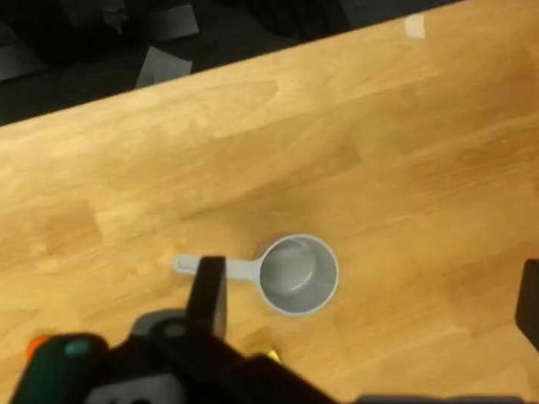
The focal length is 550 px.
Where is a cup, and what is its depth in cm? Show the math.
Location: (294, 271)
Opposite edges: (272, 244), (301, 315)
Span in pixels = sqrt((301 - 272)^2 + (315 - 244)^2) = 77 px
Real span ≈ 8.5 cm
Depth = focal length * real span / span in pixels = 550 * 8.5 / 77 = 60.7 cm
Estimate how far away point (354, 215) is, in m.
0.629
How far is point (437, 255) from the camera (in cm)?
65.7
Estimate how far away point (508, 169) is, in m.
0.663
